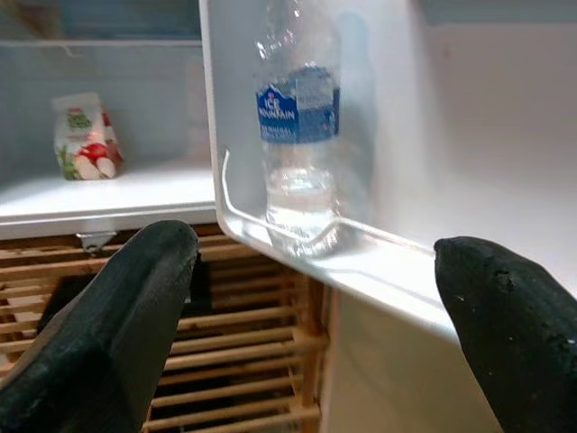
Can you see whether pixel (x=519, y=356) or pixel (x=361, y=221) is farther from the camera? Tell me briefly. Between pixel (x=519, y=356) and pixel (x=361, y=221), the more distant from the lens is pixel (x=361, y=221).
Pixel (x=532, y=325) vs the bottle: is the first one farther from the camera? no
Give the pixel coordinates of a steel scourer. The camera can't see the steel scourer from here.
